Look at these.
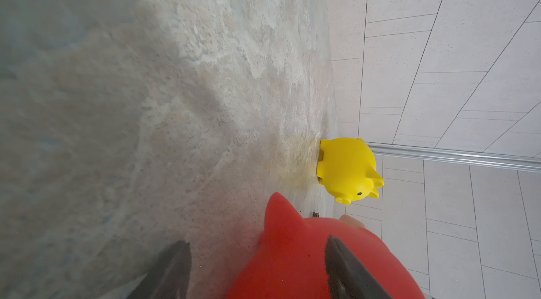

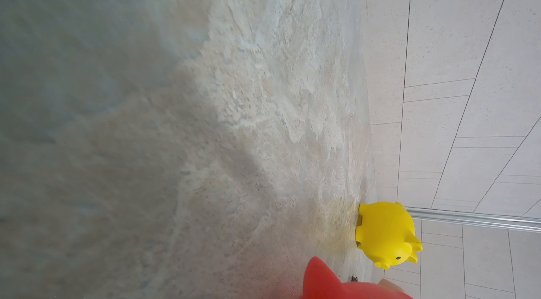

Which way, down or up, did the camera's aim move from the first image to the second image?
up
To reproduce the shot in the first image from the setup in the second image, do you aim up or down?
down
